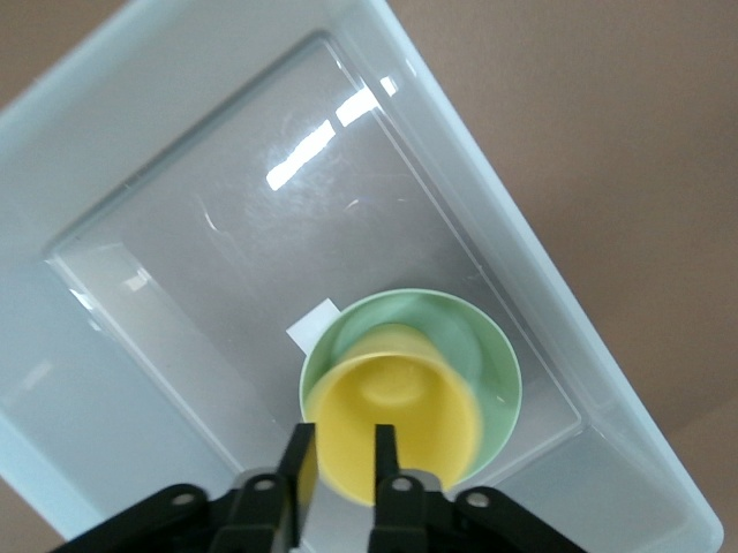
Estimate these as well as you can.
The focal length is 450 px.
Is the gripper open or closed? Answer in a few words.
Partly open

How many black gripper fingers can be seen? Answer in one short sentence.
There are two black gripper fingers.

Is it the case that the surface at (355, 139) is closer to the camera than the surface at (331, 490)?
Yes

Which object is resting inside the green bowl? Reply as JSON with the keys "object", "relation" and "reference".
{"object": "yellow cup", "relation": "in", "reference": "green bowl"}

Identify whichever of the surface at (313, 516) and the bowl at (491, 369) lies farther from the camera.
surface at (313, 516)

